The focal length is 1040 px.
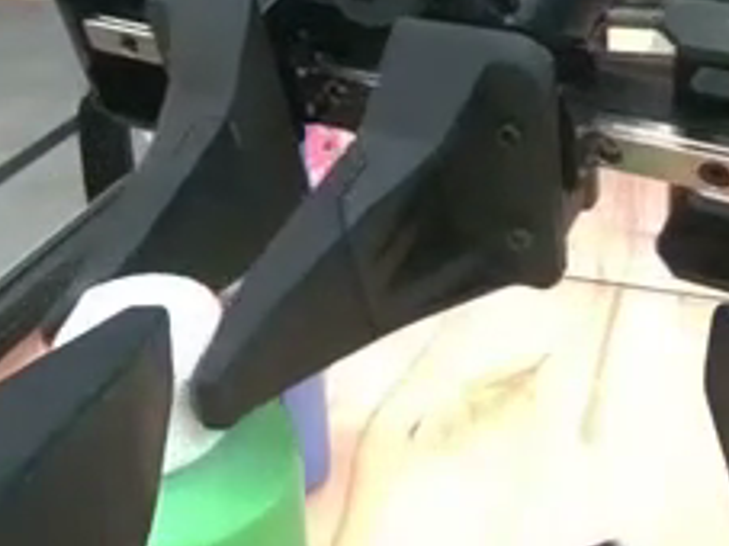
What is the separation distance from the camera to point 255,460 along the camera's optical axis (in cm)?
17.6

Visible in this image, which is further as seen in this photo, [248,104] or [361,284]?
[248,104]

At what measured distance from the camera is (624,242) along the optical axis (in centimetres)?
50.4

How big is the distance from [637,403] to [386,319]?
0.808 ft

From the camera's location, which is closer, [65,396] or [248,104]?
[65,396]

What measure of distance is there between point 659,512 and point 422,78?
0.753 ft

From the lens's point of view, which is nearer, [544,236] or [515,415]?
[544,236]

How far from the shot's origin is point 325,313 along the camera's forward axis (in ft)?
0.574

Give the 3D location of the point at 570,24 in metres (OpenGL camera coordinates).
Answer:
(0.042, 0.052, -0.212)

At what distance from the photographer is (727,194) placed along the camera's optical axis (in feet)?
0.602

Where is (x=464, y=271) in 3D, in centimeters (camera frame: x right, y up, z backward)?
(1.9, 0.1, -20.0)

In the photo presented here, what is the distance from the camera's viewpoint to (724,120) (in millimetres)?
181

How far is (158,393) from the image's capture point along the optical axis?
0.101m

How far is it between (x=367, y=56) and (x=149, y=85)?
0.226 feet

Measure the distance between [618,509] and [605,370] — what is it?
79 mm

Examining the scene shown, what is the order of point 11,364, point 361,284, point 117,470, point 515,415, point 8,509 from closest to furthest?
point 8,509
point 117,470
point 361,284
point 515,415
point 11,364

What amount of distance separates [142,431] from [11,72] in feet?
11.082

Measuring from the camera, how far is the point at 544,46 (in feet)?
0.618

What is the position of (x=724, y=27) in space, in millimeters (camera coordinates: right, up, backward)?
(59, 41, -168)

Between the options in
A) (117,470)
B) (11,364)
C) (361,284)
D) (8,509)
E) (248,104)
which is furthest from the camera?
(11,364)

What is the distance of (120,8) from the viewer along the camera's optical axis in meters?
0.237

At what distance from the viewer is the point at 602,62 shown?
19.4 centimetres

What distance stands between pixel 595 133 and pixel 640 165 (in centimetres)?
1.0
